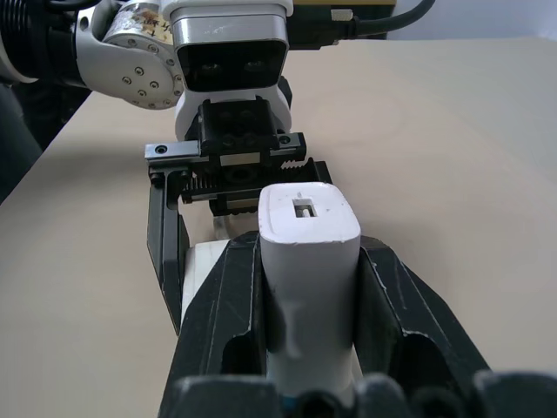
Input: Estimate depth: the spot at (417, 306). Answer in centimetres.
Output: Roughly 6.3 centimetres.
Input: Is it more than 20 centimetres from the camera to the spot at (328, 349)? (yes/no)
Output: No.
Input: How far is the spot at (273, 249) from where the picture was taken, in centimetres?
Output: About 7.0 centimetres.
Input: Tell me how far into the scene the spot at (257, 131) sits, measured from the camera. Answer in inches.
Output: I'd estimate 6.1 inches.
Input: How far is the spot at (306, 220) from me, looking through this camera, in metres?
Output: Maybe 0.076 metres.
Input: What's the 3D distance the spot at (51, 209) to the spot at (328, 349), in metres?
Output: approx 0.220 metres
